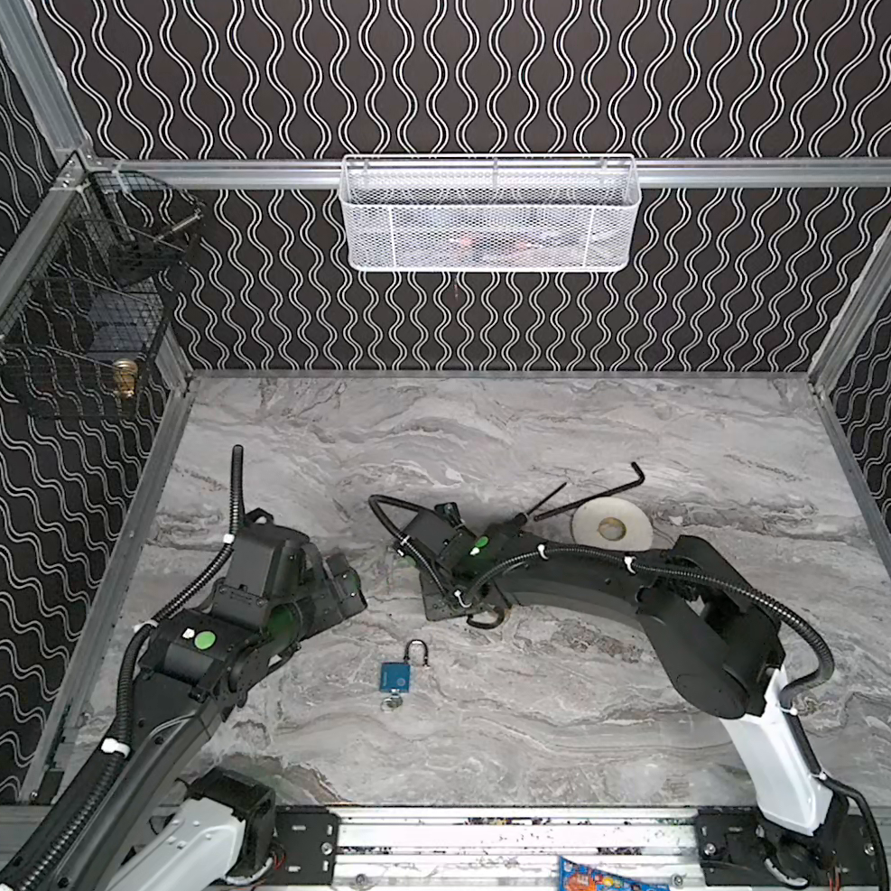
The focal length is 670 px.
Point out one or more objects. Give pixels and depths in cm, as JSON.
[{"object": "blue padlock", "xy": [394, 677], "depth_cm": 87.1}, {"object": "aluminium base rail", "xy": [394, 850], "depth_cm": 76.9}, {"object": "blue candy bag", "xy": [580, 890], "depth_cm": 72.0}]
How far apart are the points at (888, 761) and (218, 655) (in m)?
0.793
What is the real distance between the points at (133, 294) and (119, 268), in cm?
4.0
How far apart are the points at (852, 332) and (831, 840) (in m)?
0.825
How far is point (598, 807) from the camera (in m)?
0.791
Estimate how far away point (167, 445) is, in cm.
114.5
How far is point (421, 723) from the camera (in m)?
0.850
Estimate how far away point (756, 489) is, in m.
1.068
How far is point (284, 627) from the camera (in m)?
0.627
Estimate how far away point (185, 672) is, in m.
0.517
